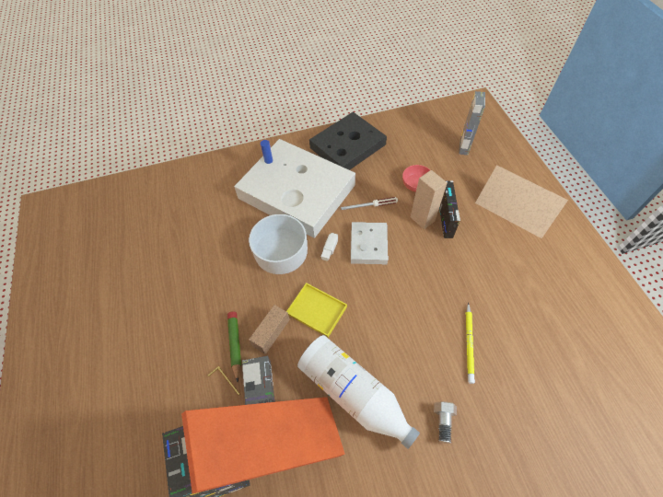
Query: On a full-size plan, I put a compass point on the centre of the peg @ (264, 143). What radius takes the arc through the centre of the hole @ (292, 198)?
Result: ~12.0 cm
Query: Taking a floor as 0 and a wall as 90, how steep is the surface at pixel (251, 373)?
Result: ~0 deg
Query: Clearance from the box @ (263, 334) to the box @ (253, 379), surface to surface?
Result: ~1.4 cm
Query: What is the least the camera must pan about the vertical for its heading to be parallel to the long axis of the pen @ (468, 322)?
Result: ~10 deg
